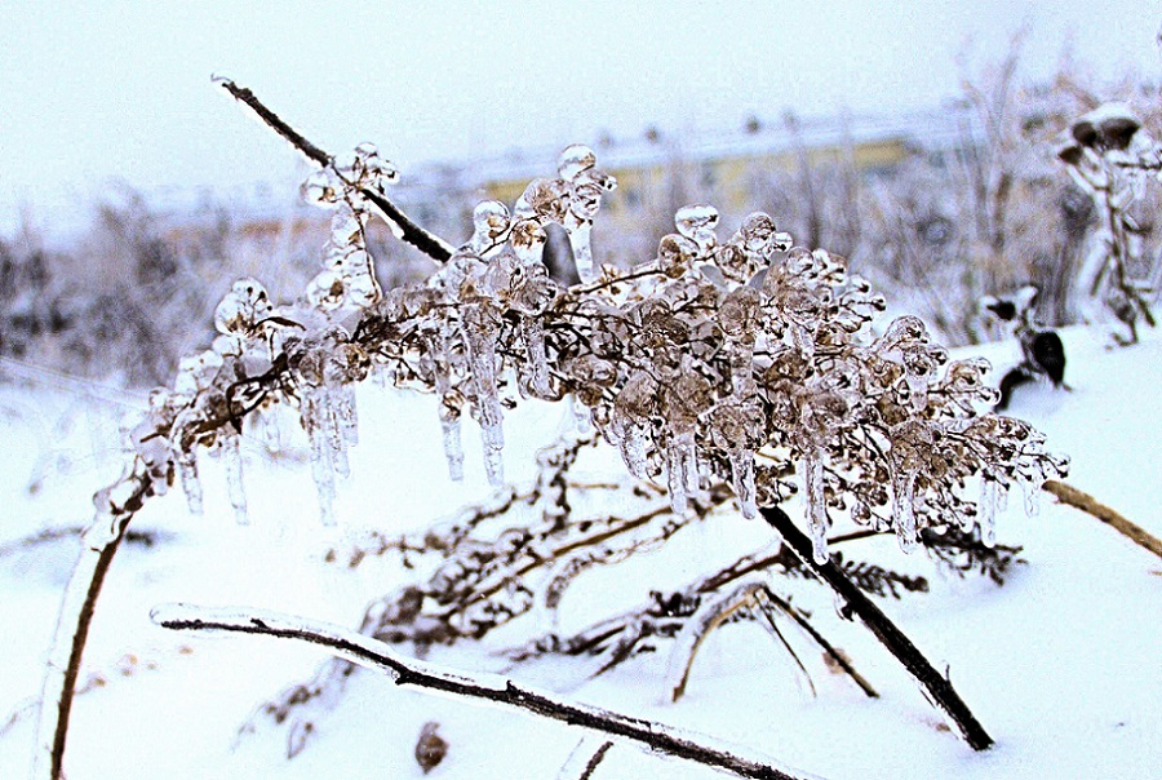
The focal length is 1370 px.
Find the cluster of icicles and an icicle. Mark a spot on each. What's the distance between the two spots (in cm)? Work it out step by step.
Cluster of icicles: pixel (621, 362), depth ~ 38.2 cm
Icicle: pixel (486, 388), depth ~ 38.6 cm
Offset in the image plane ~ 3.9 cm
Depth offset = 38.6 - 38.2 = 0.4 cm
Total distance = sqrt(offset in the image plane**2 + depth offset**2) = sqrt(3.9**2 + 0.4**2) = 3.9 cm
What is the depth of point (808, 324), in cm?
38.7
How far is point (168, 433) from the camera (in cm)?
40.8
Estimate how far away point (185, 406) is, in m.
0.406
